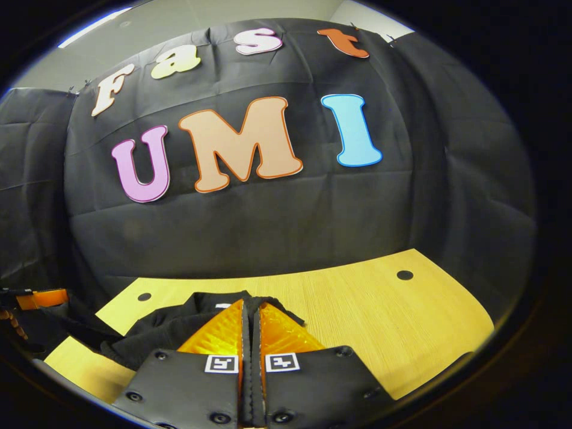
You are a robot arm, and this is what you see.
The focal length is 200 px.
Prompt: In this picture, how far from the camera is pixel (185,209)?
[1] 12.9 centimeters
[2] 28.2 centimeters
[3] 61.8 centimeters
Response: [3] 61.8 centimeters

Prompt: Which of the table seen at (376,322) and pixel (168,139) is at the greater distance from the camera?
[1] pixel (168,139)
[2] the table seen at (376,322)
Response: [1] pixel (168,139)

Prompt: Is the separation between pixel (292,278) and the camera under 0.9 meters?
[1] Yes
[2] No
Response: [1] Yes

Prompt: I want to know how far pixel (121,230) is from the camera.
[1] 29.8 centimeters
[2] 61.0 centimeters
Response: [2] 61.0 centimeters

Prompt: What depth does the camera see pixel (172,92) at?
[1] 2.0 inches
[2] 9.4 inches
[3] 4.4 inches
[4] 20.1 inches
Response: [4] 20.1 inches

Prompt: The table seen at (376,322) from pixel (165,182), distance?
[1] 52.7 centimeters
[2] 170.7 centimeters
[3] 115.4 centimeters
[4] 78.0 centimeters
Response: [4] 78.0 centimeters

